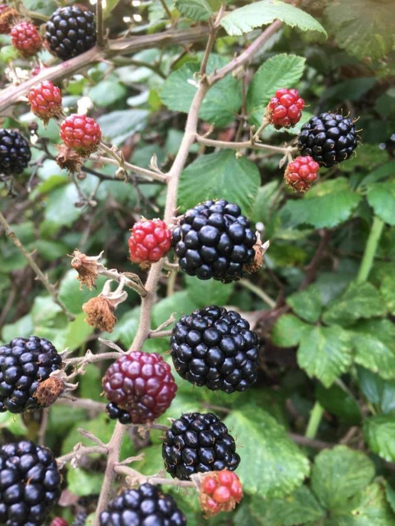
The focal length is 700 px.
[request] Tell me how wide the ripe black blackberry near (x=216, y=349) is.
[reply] 2 cm.
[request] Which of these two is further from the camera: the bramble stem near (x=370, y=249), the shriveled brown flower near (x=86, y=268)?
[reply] The bramble stem.
